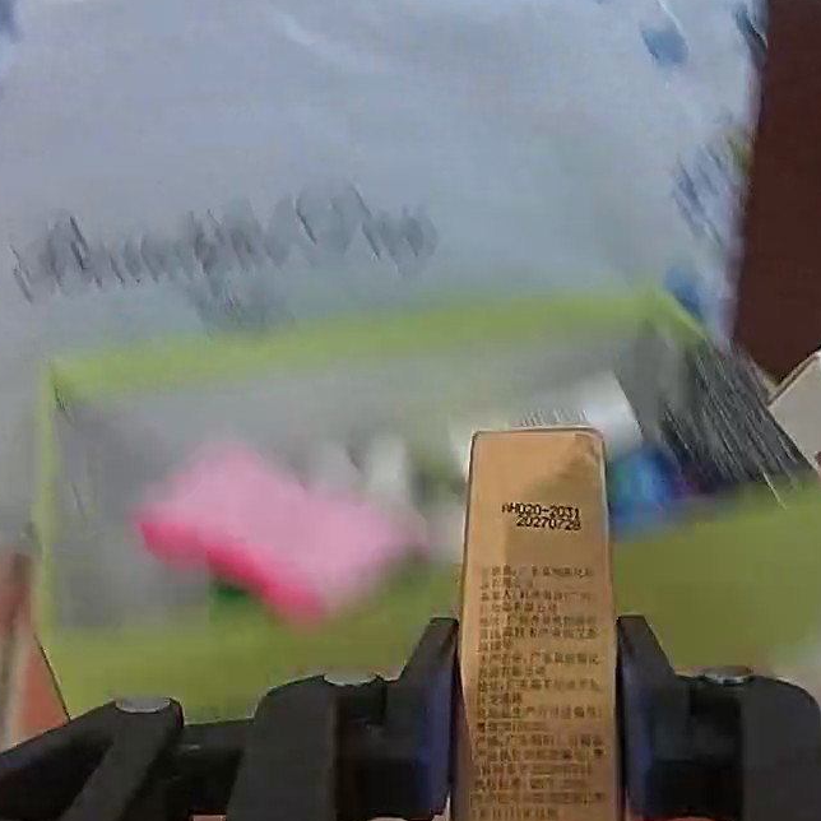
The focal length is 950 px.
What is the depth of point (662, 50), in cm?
39.7
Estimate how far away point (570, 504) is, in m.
0.143
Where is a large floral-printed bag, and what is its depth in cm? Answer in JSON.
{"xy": [194, 181], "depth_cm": 34.7}
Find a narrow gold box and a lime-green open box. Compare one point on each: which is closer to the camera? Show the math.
Narrow gold box: pixel (534, 641), depth ≈ 12.5 cm
Lime-green open box: pixel (755, 562), depth ≈ 31.7 cm
Comparison: 12.5 < 31.7
Answer: narrow gold box
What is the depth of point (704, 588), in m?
0.313
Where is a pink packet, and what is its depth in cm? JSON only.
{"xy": [273, 538], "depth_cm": 26.5}
